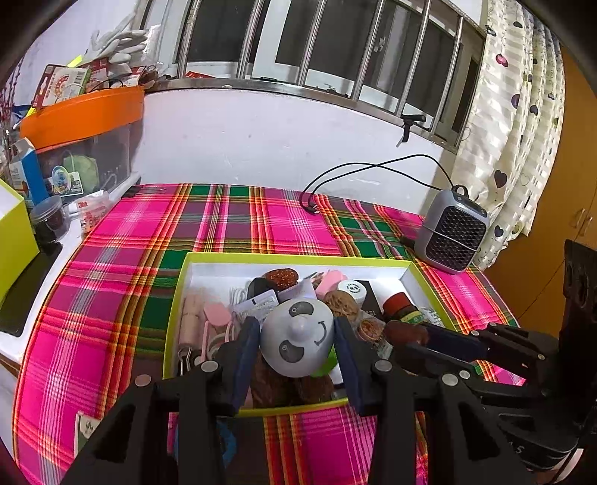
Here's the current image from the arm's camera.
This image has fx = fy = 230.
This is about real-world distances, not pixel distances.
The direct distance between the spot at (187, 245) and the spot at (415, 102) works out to 75.6cm.
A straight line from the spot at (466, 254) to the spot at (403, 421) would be 37.4cm long.
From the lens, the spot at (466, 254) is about 31.2cm away.
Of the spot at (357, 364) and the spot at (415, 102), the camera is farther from the spot at (415, 102).
